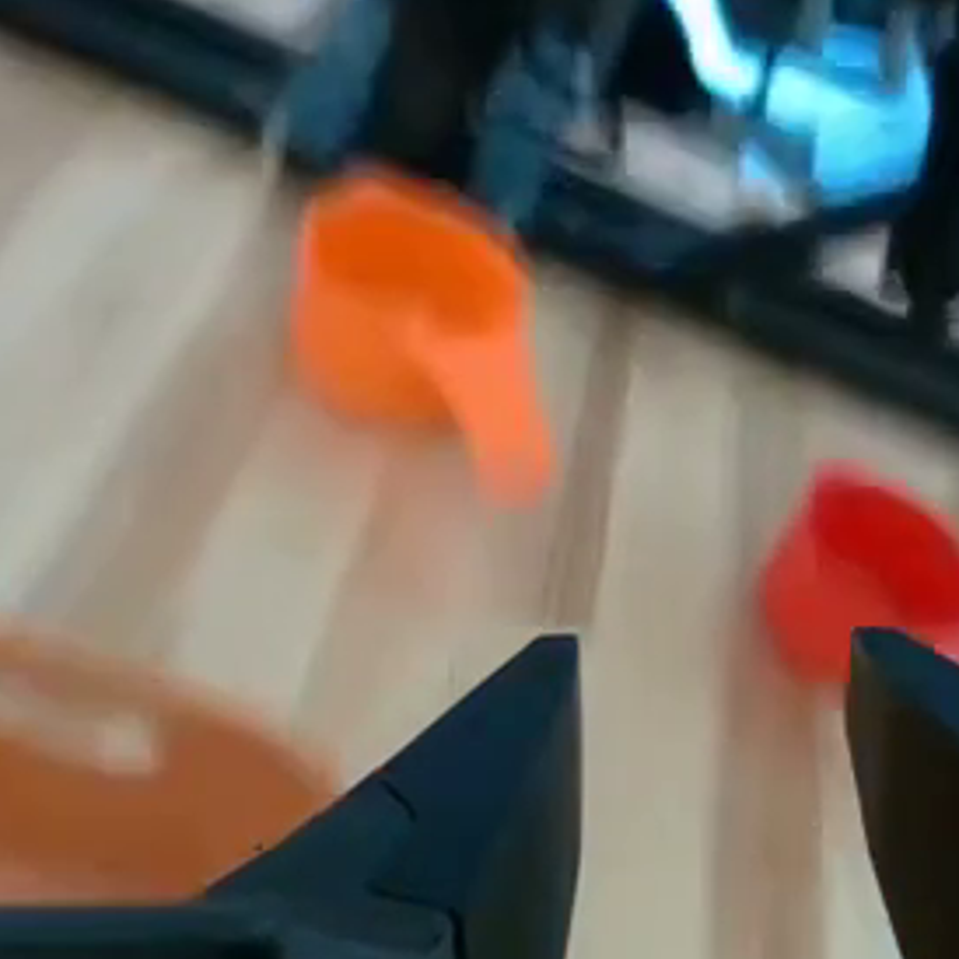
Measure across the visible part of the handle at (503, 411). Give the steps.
Real span ≈ 6.0 cm
Endpoints: (463, 336), (545, 487)
Apparent span = √((545 − 463)² + (487 − 336)²) = 172 px
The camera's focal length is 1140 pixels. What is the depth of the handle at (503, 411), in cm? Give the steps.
Distance = focal length × real span / apparent span = 1140 × 6.0 / 172 = 39.8 cm
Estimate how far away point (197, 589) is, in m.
0.351
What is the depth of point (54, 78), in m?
0.507
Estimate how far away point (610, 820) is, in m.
0.352
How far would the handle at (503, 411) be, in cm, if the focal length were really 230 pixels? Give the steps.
Distance = focal length × real span / apparent span = 230 × 6.0 / 172 = 8.0 cm
